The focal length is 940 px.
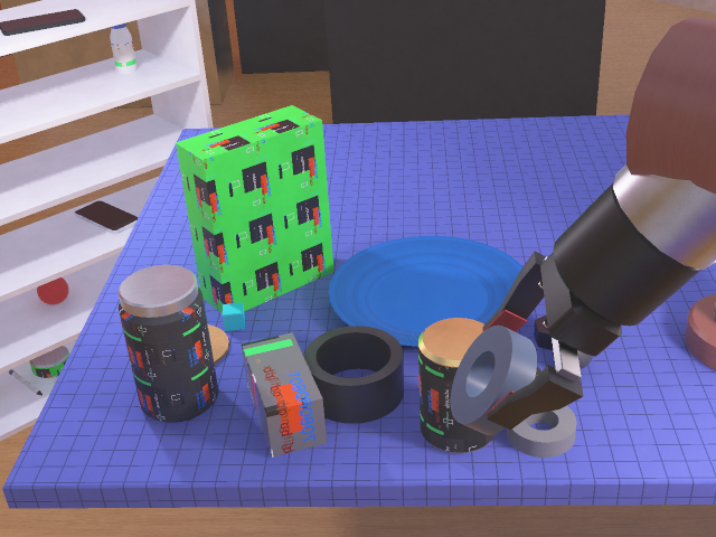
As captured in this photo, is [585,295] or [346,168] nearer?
[585,295]

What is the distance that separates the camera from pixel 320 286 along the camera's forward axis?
114.4 cm

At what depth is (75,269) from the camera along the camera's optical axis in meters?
1.868

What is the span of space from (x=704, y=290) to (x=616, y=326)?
2.054 feet

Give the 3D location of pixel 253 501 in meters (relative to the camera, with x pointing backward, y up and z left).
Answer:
(-0.873, -0.218, 0.098)

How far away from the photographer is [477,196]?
1324 mm

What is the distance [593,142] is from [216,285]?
68.2cm

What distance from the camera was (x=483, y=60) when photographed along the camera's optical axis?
2593 mm

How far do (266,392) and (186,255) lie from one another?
39.0cm

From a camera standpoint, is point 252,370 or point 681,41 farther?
point 252,370

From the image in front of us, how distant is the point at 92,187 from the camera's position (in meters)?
1.824

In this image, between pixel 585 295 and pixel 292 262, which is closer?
pixel 585 295

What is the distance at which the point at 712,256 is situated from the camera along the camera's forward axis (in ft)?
1.587

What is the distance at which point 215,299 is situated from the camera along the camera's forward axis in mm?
1103

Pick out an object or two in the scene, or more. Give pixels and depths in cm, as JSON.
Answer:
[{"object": "jar", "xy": [168, 342], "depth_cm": 88.6}, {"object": "box", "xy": [284, 394], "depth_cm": 88.2}]

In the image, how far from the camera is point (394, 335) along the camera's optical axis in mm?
1028

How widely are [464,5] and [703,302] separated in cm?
167.8

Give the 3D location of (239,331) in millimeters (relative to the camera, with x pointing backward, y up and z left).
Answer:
(-1072, -72, 135)
